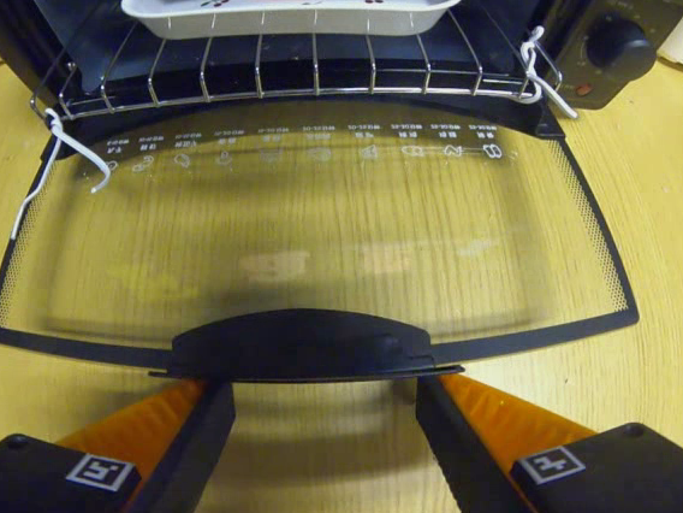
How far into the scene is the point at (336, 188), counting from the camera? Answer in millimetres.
192
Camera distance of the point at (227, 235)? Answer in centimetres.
18.3
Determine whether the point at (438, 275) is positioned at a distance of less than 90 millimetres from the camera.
nope
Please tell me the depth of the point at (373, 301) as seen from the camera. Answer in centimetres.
17.4
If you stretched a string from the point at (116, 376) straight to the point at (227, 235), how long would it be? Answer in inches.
3.9
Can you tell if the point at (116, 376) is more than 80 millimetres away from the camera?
yep
